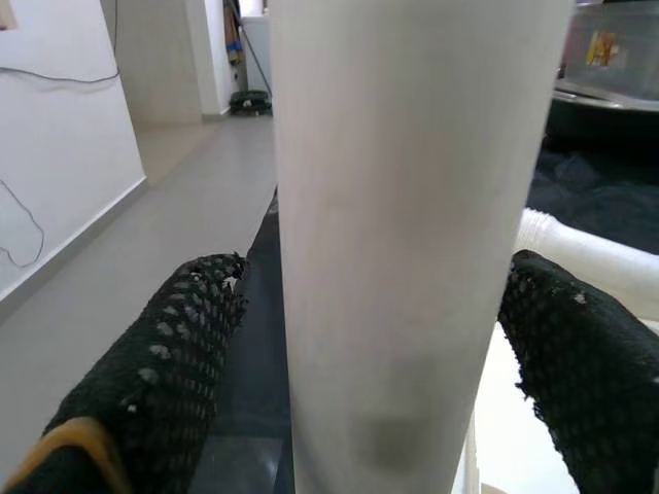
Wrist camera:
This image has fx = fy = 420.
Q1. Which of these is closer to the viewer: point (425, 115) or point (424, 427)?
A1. Point (425, 115).

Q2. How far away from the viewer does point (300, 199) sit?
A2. Around 65 mm.

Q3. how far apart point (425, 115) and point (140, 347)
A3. Around 54 mm.

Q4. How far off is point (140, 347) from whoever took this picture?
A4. Around 64 mm.

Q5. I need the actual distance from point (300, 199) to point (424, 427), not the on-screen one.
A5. Around 48 mm.

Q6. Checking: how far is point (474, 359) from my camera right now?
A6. Around 74 mm.

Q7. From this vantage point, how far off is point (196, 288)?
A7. Around 78 mm.

